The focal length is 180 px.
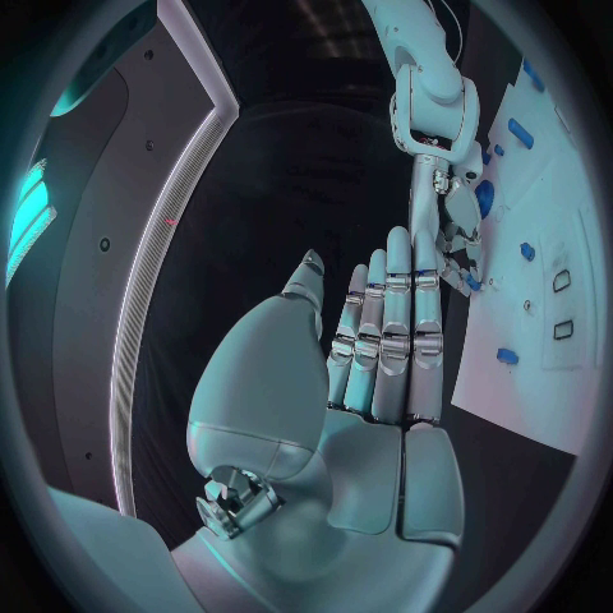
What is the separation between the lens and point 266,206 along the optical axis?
0.789 meters

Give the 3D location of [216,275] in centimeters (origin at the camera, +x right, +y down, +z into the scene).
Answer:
(-46.6, -12.6, 79.8)

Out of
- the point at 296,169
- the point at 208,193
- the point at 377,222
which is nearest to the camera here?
the point at 377,222

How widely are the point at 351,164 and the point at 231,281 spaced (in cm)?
71.8

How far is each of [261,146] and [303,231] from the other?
68.3 centimetres

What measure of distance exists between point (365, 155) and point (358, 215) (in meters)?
0.302

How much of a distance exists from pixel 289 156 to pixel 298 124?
26.3 cm

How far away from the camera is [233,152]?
100.5cm

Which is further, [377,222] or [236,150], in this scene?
[236,150]

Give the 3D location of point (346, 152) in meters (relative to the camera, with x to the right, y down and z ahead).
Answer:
(0.187, -0.612, 0.723)

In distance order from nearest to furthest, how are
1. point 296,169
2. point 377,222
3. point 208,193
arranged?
point 377,222
point 296,169
point 208,193

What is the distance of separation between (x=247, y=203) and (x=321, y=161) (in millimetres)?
423

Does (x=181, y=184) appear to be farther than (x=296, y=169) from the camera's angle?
Yes

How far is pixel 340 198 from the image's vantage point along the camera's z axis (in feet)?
2.247

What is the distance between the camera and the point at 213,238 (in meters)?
0.859

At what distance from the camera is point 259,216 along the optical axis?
2.586 ft

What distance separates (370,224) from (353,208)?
9.4cm

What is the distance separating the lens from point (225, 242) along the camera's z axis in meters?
0.823

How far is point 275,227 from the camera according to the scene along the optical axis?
74.7 centimetres

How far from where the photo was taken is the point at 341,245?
643 mm

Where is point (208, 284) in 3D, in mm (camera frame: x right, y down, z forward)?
(-513, -92, 802)

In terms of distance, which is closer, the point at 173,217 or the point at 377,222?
the point at 377,222

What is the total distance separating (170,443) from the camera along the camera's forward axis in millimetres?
681
